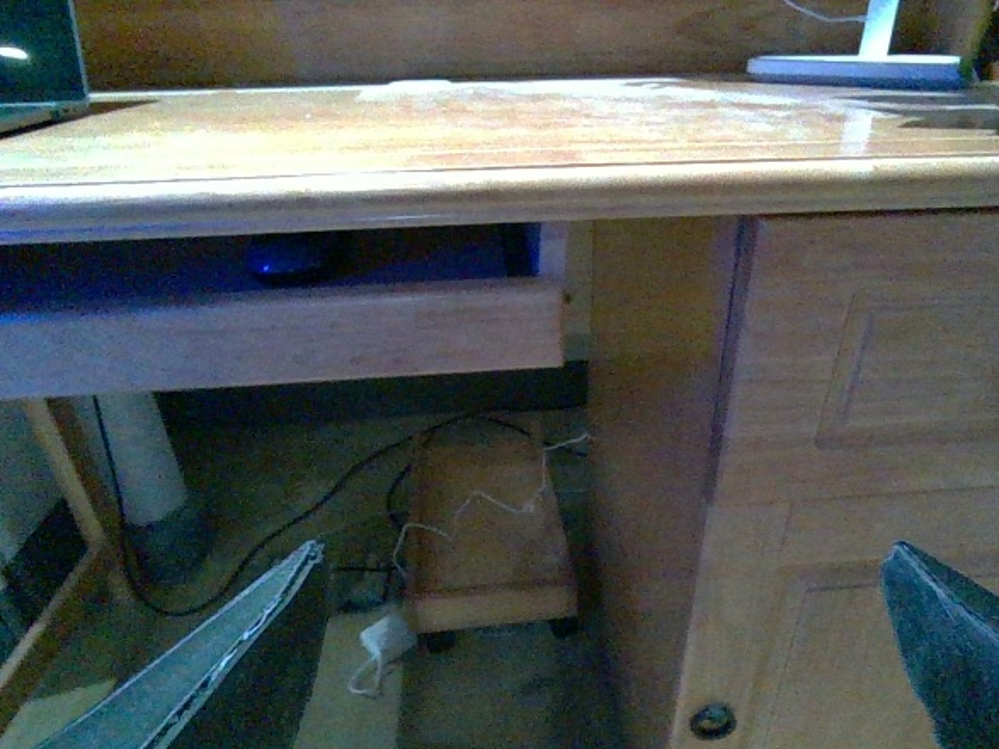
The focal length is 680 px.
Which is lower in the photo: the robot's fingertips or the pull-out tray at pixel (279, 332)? The robot's fingertips.
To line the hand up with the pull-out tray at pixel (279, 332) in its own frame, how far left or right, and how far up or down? 141 mm left / 63 mm down.
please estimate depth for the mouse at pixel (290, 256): 341 mm.
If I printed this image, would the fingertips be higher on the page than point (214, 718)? Yes.
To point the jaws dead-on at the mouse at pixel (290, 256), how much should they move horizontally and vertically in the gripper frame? 138 mm left / 31 mm down.
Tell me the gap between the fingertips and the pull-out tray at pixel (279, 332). 283 mm.
